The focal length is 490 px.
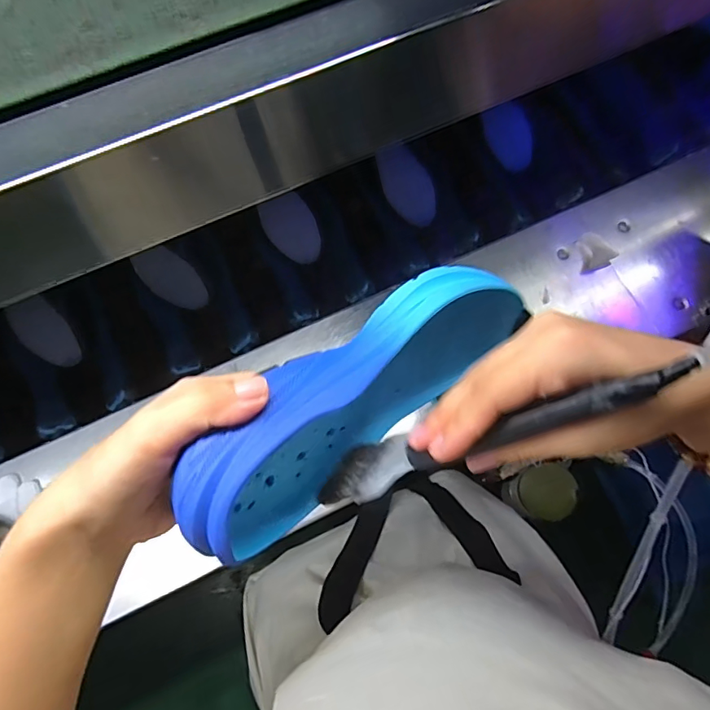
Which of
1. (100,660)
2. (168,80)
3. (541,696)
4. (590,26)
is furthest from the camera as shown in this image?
(100,660)

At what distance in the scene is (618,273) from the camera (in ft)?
2.390

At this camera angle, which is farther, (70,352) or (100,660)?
(100,660)

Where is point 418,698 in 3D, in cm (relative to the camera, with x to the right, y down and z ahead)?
(2.6, 13.7, 19.4)

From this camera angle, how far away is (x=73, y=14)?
0.296 m

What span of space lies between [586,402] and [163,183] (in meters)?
0.614

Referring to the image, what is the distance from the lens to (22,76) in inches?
11.18

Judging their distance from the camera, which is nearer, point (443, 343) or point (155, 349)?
point (443, 343)

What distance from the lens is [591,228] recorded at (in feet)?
2.443

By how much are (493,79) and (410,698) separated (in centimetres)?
81.1

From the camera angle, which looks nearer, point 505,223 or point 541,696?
point 541,696

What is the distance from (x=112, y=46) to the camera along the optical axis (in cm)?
29.0

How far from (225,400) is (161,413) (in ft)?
0.086

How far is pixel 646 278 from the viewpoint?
0.729 meters

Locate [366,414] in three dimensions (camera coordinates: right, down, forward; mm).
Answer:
(7, 35, 284)

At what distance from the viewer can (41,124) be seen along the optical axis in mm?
269

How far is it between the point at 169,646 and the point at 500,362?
120.4 centimetres

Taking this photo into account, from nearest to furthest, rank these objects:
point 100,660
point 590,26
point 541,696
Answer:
point 541,696, point 590,26, point 100,660

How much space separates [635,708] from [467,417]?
0.404 ft

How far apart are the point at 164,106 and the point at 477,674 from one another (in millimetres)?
320

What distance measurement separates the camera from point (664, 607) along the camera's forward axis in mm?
476

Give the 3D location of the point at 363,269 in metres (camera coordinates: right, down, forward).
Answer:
(0.013, -0.134, 0.757)

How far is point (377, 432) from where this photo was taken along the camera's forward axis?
0.295m
